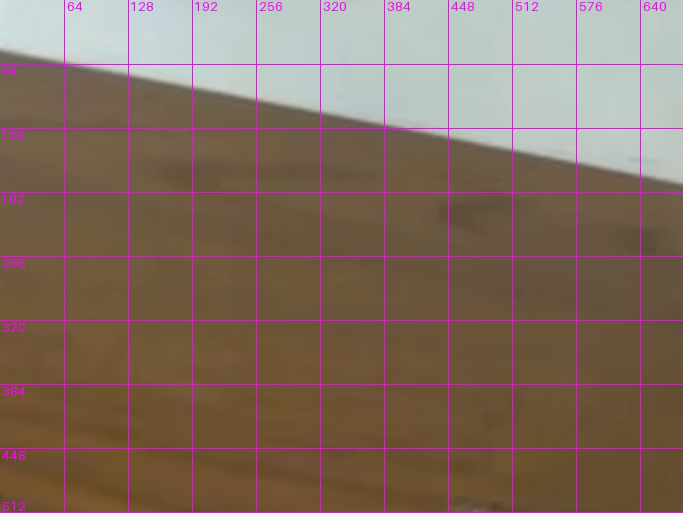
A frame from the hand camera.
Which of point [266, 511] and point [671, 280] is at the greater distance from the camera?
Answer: Point [671, 280] is further away.
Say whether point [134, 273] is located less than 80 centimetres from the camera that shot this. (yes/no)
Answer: yes
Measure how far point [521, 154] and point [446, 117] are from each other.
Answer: My estimate is 4.5 centimetres.
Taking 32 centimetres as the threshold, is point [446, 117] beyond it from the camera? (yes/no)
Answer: yes
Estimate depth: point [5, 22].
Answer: Its depth is about 61.5 centimetres.
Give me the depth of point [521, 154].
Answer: Somewhere near 59.9 centimetres.
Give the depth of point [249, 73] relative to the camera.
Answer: It's roughly 60.7 centimetres from the lens.
